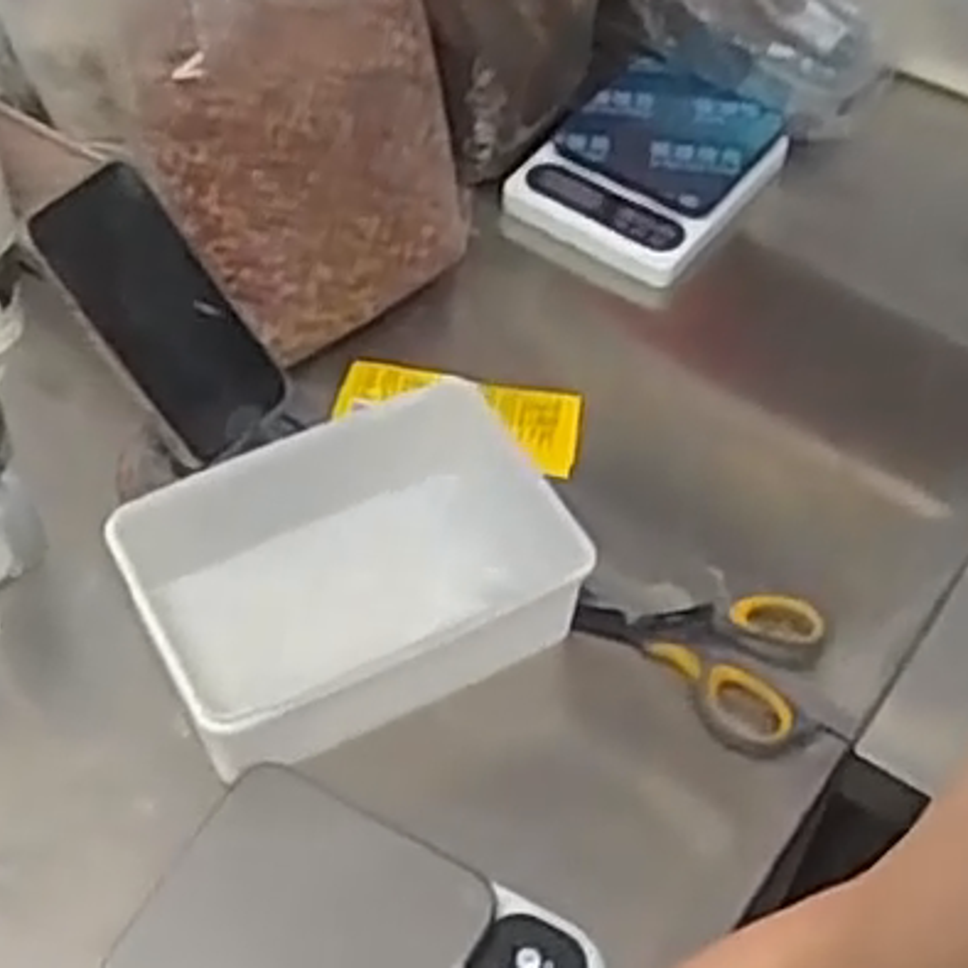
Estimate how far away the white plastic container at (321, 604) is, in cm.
81.6
